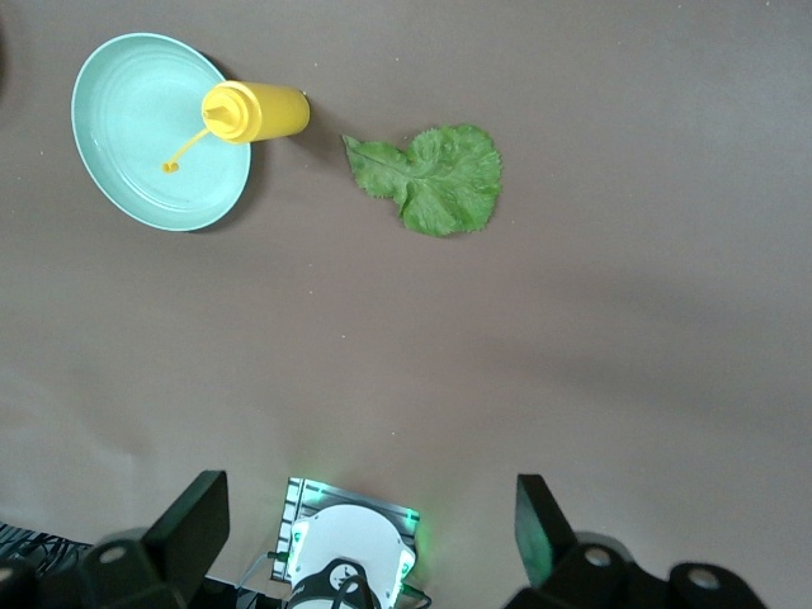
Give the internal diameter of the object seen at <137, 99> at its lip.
184 millimetres.
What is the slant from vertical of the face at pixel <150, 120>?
88°.
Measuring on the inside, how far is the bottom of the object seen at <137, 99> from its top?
20 millimetres.
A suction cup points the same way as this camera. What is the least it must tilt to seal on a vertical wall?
67°.
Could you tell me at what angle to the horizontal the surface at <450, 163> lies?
5°.
